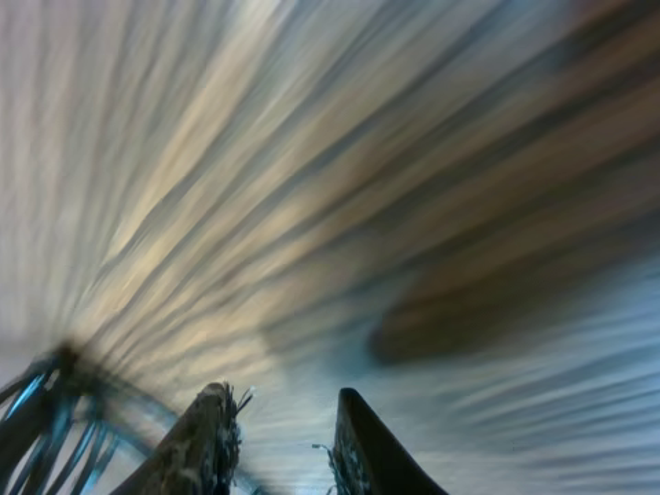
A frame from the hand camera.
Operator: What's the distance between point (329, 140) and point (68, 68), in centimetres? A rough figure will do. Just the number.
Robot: 6
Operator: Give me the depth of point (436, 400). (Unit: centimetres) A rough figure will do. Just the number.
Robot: 9
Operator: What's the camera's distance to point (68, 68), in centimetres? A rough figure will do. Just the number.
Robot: 8
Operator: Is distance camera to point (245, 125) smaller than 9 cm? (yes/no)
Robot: yes
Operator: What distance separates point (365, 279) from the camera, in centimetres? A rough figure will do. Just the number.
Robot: 8
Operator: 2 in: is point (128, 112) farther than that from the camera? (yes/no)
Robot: yes
